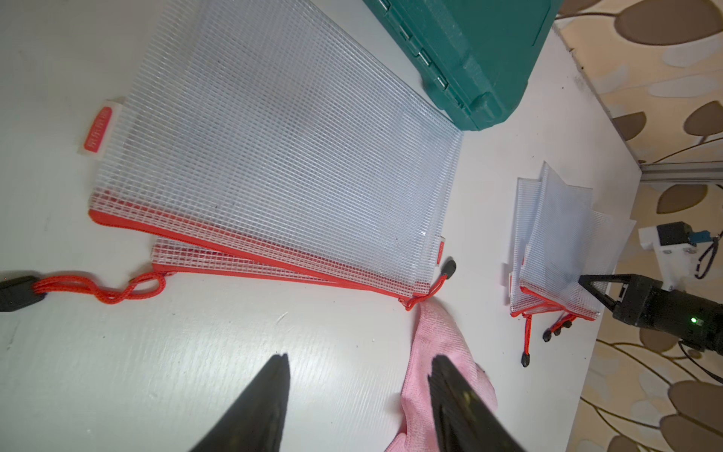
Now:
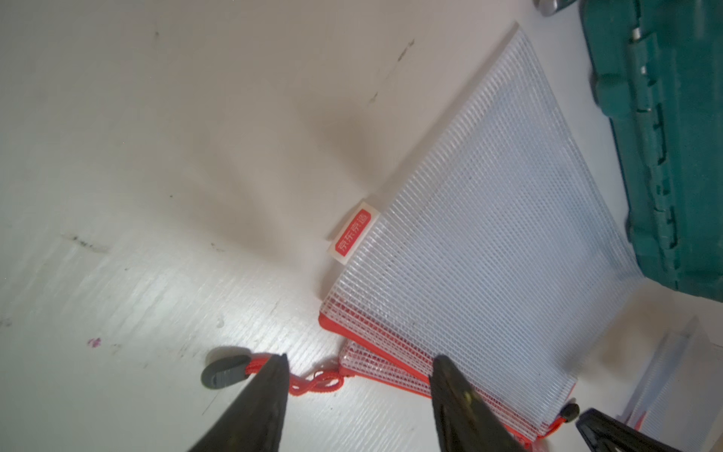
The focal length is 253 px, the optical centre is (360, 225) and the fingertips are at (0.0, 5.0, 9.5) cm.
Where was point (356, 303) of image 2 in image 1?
[136, 196]
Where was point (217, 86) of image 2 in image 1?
out of view
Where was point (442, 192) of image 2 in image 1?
[190, 77]
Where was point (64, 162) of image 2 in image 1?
out of view
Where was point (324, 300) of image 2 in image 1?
[91, 197]
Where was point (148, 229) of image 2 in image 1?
out of view
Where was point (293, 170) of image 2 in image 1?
out of view
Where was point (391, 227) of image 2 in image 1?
[142, 117]
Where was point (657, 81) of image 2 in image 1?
out of view
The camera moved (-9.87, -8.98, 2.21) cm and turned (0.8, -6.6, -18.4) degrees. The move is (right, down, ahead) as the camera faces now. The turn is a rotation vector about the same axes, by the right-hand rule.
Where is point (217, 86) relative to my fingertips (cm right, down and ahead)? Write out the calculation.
Same point in image 1: out of view, so can't triangulate
Depth ≈ 9.8 cm
Right of the camera ≈ -5.5 cm
Down from the camera ≈ -5.0 cm
From the fingertips = (right, down, depth) − fingertips = (-5.5, -5.0, 9.8) − (0.0, 5.0, 9.5) = (-5.5, -10.0, 0.3) cm
If I closed now, would that point be between the fingertips? no
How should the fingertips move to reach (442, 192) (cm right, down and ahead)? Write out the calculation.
Same point in image 1: (190, 77)
Lens distortion: small
Without the rotation = (190, 77) rotated by (-0.8, 6.6, 18.4) degrees = (280, 51)
Disparity in x = 280 − 442 = -162 px
Pixels from centre = 280 − 360 = -80 px
Depth = (focal length × move right − pixels from centre × move ahead) / disparity = (253 × (-9.87) − (-80) × 2.21) / (-162) = (-2497.11 − (-176.8)) / (-162) = -2320.31 / (-162) = 14.3 cm
Right of the camera ≈ 4.7 cm
Down from the camera ≈ -1.7 cm
From the fingertips = (right, down, depth) − fingertips = (4.7, -1.7, 14.3) − (0.0, 5.0, 9.5) = (4.7, -6.7, 4.8) cm
If I closed now, would that point be between the fingertips? no
